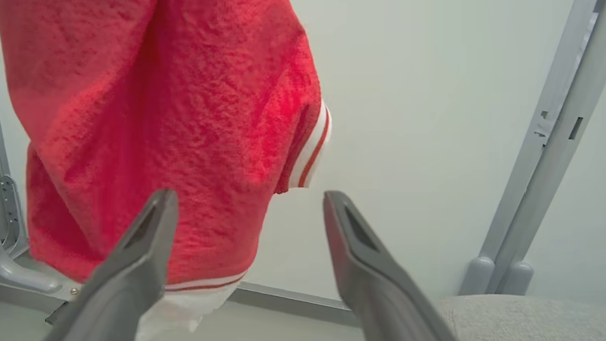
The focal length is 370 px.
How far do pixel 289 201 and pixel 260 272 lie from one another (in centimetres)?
17.7

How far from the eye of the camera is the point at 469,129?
0.637 m

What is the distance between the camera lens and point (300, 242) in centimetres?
73.0

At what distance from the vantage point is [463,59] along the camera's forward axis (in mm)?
599

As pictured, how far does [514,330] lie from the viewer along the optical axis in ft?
1.281

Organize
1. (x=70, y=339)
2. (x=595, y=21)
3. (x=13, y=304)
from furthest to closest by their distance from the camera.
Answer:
(x=13, y=304), (x=595, y=21), (x=70, y=339)

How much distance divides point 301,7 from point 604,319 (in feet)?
1.728

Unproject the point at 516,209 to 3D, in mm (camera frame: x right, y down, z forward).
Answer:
(356, 66, 686)

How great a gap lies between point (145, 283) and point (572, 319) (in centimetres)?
46.4

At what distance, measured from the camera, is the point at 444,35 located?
586mm

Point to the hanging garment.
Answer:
[155, 73]

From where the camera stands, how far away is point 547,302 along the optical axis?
44.6cm

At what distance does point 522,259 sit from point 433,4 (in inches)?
18.35

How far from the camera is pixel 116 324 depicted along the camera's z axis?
6.7 cm

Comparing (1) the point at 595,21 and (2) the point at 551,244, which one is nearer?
(1) the point at 595,21

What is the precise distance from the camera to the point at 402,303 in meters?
0.074

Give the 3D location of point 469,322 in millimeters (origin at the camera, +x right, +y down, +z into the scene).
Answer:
(169, 157, 410)

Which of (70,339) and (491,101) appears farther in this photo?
(491,101)
